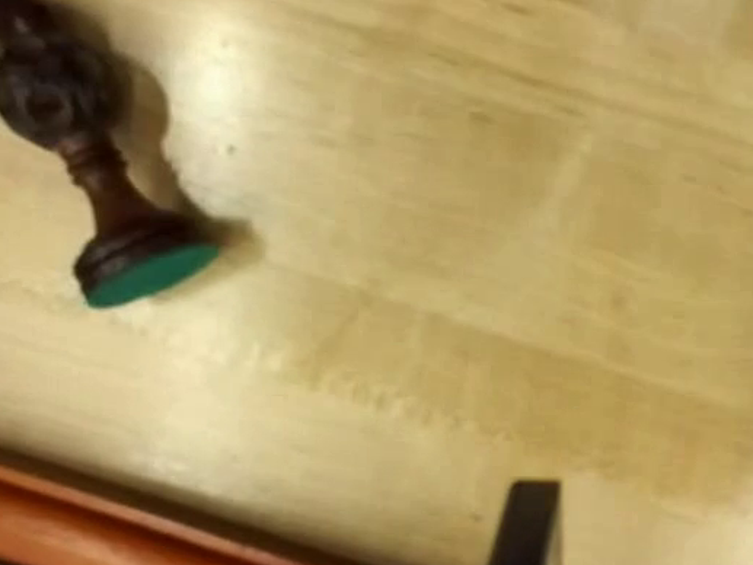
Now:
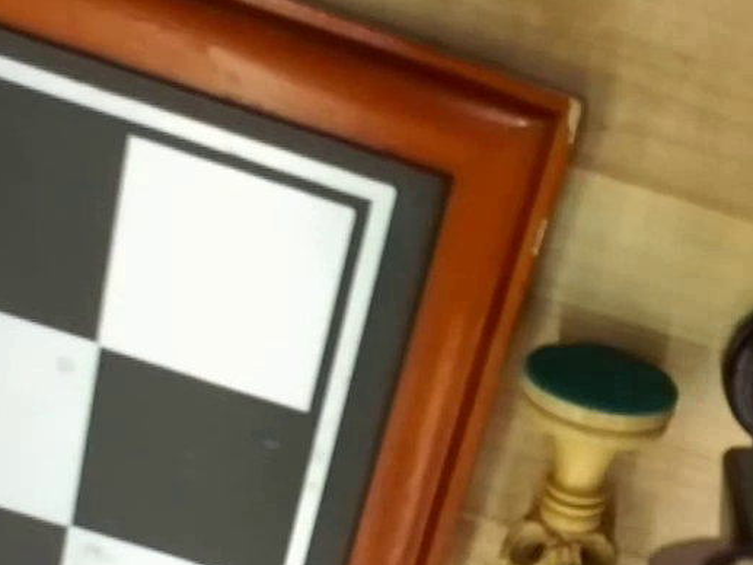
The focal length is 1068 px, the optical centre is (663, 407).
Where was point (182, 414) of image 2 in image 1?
out of view
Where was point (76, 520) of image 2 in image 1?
out of view
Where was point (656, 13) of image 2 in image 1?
[559, 554]
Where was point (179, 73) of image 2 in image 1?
out of view
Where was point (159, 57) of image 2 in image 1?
out of view
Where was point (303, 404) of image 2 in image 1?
out of view
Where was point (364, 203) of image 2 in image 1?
out of view
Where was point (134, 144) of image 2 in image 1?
out of view
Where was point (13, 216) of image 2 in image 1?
out of view
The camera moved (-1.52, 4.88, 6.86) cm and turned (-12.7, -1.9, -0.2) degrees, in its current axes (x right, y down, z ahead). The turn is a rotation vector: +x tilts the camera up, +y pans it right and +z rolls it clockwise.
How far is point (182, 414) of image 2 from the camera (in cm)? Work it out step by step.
In image 1: out of view, so can't triangulate
Depth by eye ~ 20.0 cm
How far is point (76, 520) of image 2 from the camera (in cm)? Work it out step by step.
In image 1: out of view, so can't triangulate
Depth by eye ~ 20.8 cm
